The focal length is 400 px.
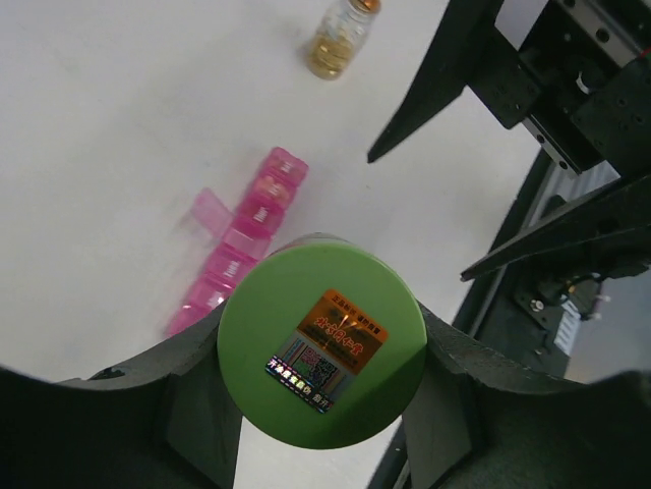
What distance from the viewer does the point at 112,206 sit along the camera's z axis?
1.067ft

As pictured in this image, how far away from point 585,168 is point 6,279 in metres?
0.386

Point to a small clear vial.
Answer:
[338, 35]

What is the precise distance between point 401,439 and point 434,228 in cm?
22.9

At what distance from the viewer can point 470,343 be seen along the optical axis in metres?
0.093

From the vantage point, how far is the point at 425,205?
1.537 feet

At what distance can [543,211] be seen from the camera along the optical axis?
548mm

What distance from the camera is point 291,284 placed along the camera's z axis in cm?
9.4

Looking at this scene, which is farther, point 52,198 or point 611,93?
point 52,198

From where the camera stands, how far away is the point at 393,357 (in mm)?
97

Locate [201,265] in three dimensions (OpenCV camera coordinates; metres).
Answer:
(-0.108, 0.013, 0.343)

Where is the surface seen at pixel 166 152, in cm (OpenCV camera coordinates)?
(-14.5, -8.8, 35.6)

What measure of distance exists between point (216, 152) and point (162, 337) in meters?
0.175

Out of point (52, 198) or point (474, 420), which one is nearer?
point (474, 420)

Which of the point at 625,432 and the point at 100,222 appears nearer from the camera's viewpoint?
the point at 625,432

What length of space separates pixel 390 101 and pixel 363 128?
63mm

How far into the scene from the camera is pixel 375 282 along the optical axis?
3.74 inches

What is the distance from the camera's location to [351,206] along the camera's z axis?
0.424 m
